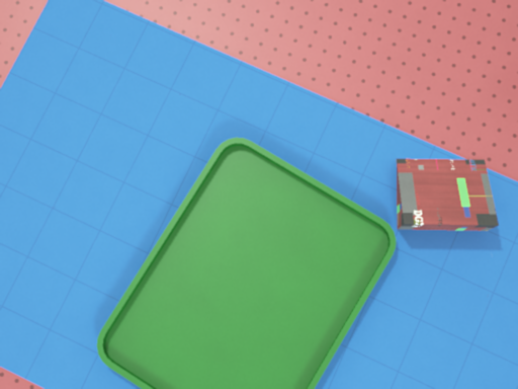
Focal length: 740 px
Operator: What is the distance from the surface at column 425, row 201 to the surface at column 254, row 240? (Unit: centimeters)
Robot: 14.1 cm
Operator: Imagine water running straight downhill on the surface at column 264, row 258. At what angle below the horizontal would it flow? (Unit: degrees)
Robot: 0°
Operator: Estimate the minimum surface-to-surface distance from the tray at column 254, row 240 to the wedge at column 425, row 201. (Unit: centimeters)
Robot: 0.6 cm
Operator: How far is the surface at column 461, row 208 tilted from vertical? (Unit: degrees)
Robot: 60°
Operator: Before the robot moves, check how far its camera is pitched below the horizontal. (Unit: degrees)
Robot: 80°
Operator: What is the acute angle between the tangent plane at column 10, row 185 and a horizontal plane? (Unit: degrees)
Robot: 0°
